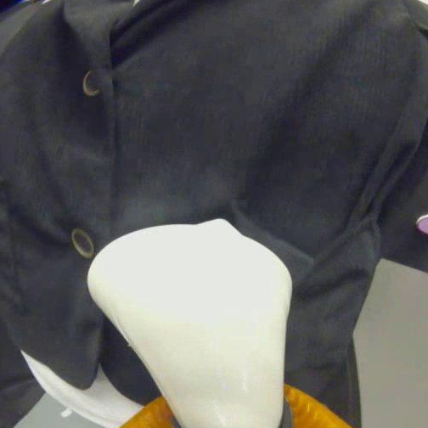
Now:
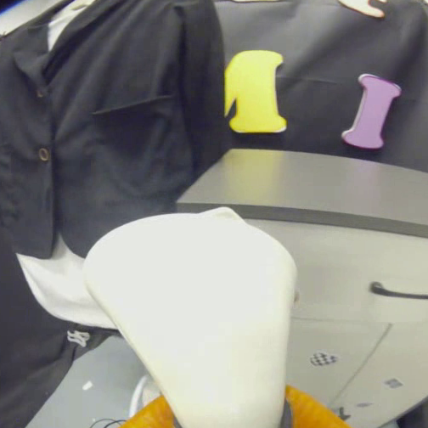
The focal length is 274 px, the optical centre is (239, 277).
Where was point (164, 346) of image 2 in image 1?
moved
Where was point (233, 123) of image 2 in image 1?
hidden
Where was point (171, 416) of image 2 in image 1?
on the gripper
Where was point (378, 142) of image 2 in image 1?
out of view
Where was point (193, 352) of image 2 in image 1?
moved
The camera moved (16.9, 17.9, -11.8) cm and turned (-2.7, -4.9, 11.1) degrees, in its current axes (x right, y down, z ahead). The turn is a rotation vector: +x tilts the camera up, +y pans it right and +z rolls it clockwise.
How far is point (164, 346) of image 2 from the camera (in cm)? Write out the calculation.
Match in image 1: it moved, so can't triangulate
Depth by eye ≈ 11.0 cm
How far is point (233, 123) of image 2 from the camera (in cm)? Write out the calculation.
Match in image 1: hidden, so can't triangulate
Depth by eye ≈ 63.5 cm
